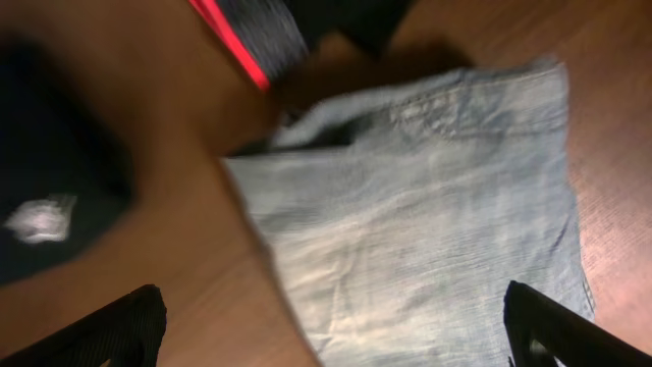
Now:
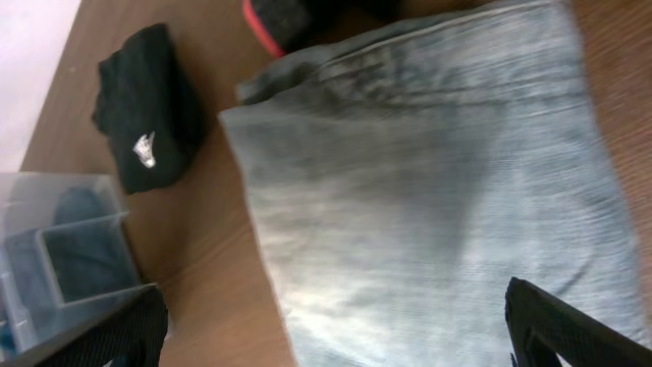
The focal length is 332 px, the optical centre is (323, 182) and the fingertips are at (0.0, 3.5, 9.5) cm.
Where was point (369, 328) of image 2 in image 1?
[426, 320]
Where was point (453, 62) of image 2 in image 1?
[509, 106]
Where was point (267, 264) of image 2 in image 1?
[295, 306]
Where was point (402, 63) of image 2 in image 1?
[465, 106]
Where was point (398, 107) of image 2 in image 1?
[453, 139]
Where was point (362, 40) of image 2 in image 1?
[428, 87]
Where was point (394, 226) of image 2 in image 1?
[440, 231]
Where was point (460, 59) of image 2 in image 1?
[516, 104]
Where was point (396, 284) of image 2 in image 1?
[445, 277]
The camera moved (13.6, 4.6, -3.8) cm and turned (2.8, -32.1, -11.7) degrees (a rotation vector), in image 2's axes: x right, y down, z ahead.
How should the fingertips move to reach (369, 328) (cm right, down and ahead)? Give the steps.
Match in image 1: (426, 320)
Lens distortion: small
With the camera's turn undone = (426, 320) rotated by (-2.8, 32.1, 11.7) degrees = (659, 455)
Parallax in x = 659 − 369 = 290 px
Pixels from centre = 659 − 323 = 336 px
Depth = (focal length × move right − pixels from centre × move ahead) / parallax = (332 × 13.6 − 336 × (-3.8)) / 290 = (4515.2 − (-1276.8)) / 290 = 5792 / 290 = 20.0 cm
Right of the camera = (x − centre x) × depth / focal length = (369 − 323) × 20.0 / 332 = 2.8 cm
Down from the camera = (y − centre y) × depth / focal length = (328 − 182) × 20.0 / 332 = 8.8 cm
From the fingertips = (right, down, depth) − fingertips = (2.8, 8.8, 20.0) − (0.0, 3.5, 9.5) = (2.8, 5.3, 10.5) cm
Between the fingers? no
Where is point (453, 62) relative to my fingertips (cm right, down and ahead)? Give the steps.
Match in image 1: (509, 106)
Lens distortion: small
With the camera's turn undone = (509, 106) rotated by (-2.8, 32.1, 11.7) degrees = (951, 168)
Parallax in x = 951 − 453 = 498 px
Pixels from centre = 951 − 323 = 628 px
Depth = (focal length × move right − pixels from centre × move ahead) / parallax = (332 × 13.6 − 628 × (-3.8)) / 498 = (4515.2 − (-2386.4)) / 498 = 6901.6 / 498 = 13.9 cm
Right of the camera = (x − centre x) × depth / focal length = (453 − 323) × 13.9 / 332 = 5.4 cm
Down from the camera = (y − centre y) × depth / focal length = (62 − 182) × 13.9 / 332 = -5.0 cm
From the fingertips = (right, down, depth) − fingertips = (5.4, -5.0, 13.9) − (0.0, 3.5, 9.5) = (5.4, -8.5, 4.4) cm
Between the fingers? no
